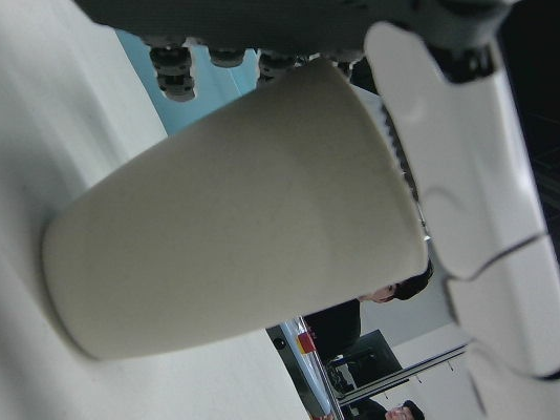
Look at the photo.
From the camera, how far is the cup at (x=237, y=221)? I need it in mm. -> roughly 102 mm
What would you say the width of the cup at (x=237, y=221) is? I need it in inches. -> roughly 2 in
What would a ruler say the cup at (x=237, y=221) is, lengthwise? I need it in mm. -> roughly 85 mm
